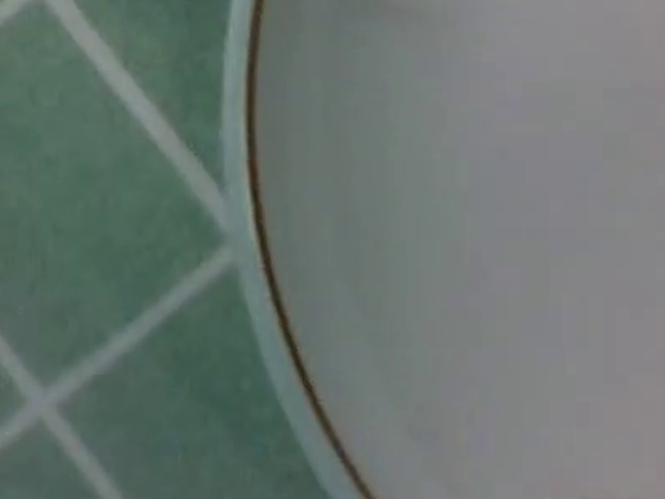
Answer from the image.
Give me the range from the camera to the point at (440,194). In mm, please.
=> About 210 mm
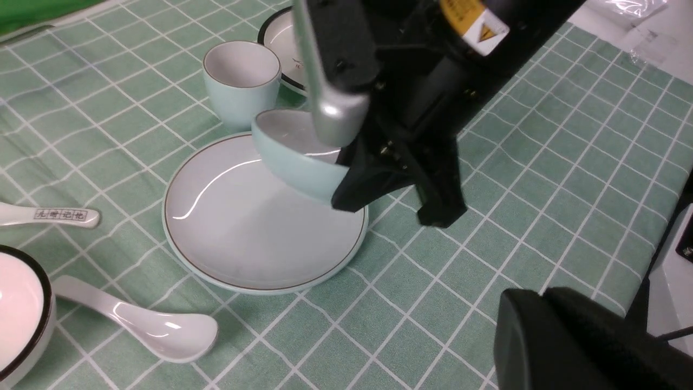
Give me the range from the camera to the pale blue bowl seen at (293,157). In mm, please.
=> About 311 mm
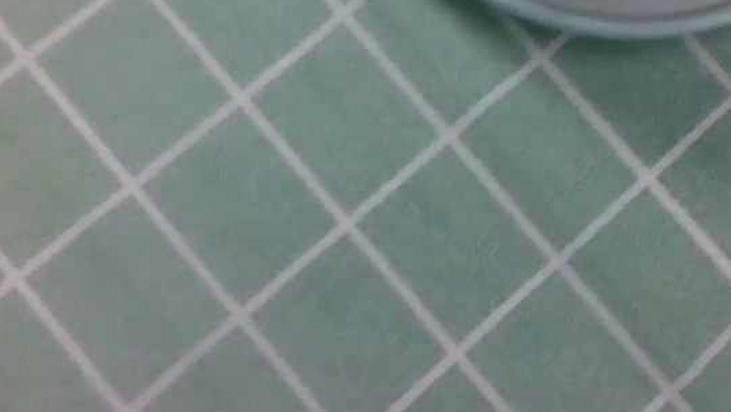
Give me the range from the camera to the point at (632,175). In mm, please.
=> About 365 mm
